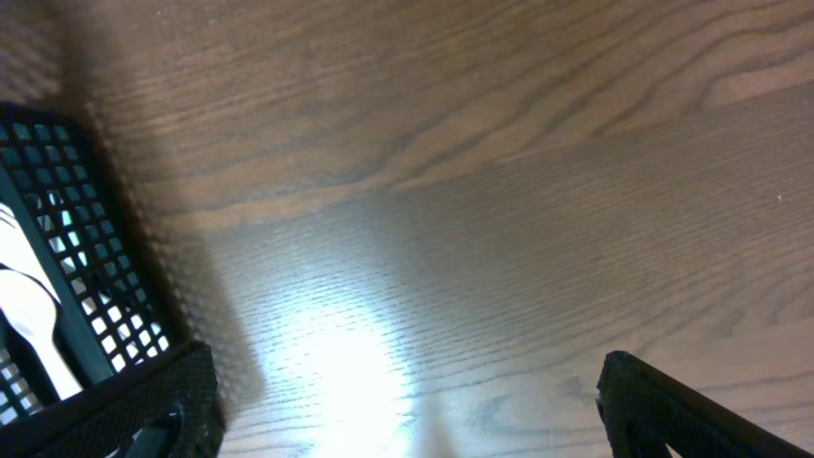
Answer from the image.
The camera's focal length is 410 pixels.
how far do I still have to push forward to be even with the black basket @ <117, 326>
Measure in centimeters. 12.6
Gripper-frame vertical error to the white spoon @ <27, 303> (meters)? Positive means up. -0.096
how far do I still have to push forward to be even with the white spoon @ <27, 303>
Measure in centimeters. 16.5
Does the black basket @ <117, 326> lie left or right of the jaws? left
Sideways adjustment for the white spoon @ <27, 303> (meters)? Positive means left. 0.264
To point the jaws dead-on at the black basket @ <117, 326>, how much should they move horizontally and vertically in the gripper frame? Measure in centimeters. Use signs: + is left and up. [17.3, -8.6]
